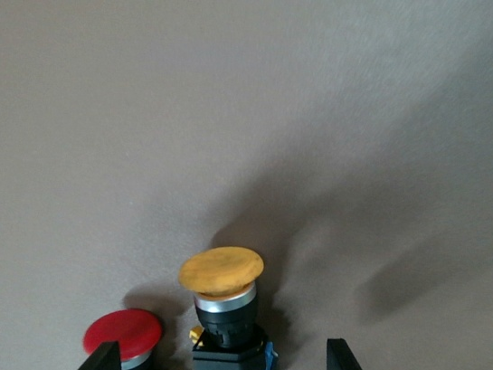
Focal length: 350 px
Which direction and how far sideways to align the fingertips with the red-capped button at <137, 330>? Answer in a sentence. To line the gripper up with the red-capped button at <137, 330>, it needs to move 4.8 cm to the left.
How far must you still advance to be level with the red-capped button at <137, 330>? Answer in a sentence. Moving straight along its axis, the tool tip reaches the level of the red-capped button at <137, 330> after 2.5 cm.
